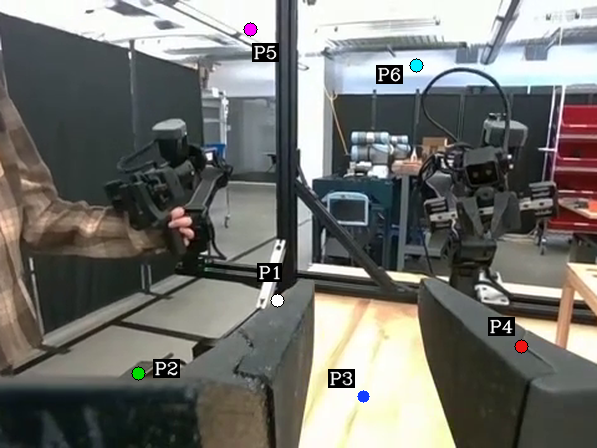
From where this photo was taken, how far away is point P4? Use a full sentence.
As far as I can tell, point P4 is 6.4 centimeters from the camera.
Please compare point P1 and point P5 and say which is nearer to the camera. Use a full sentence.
Of point P1 and point P5, nearest the camera position is point P1.
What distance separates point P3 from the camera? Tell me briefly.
Measured from the camera, point P3 is 48.3 centimeters away.
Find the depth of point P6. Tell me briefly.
Point P6 appears at a camera distance of 464.9 centimeters.
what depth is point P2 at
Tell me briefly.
Point P2 lies at roughly 46.1 centimeters from the camera.
